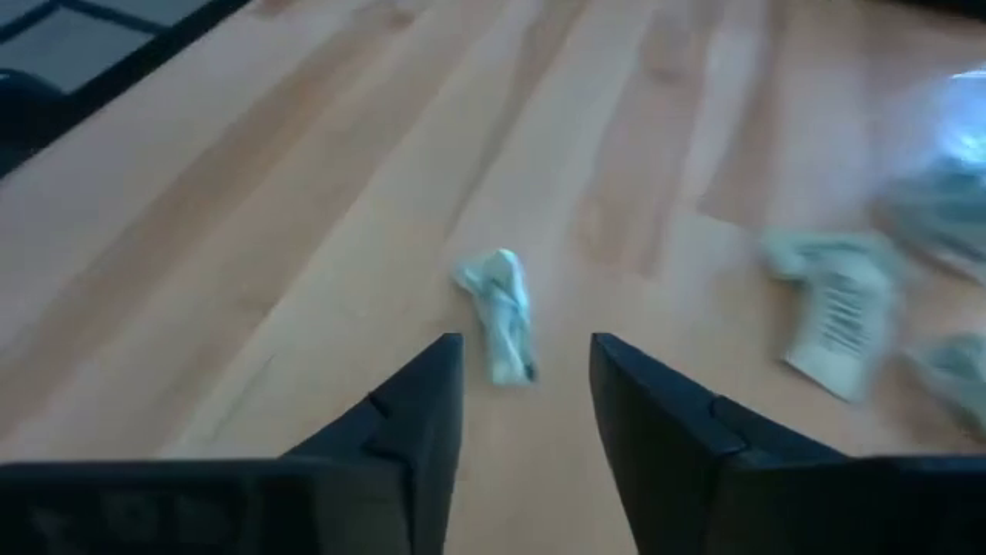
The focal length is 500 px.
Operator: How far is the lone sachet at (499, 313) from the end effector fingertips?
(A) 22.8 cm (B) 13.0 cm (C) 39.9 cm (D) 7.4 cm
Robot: D
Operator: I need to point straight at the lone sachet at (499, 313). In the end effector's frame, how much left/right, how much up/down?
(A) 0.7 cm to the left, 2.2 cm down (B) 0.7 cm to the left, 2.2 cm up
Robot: A
